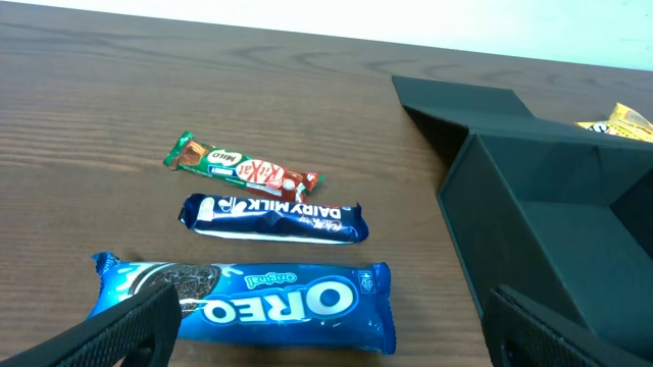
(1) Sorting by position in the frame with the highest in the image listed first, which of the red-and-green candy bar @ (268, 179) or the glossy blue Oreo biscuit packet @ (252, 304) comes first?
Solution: the red-and-green candy bar
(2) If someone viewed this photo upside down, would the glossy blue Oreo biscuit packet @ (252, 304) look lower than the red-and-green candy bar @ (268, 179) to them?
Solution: no
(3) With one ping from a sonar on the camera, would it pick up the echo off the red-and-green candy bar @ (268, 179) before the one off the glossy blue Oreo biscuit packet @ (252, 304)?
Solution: no
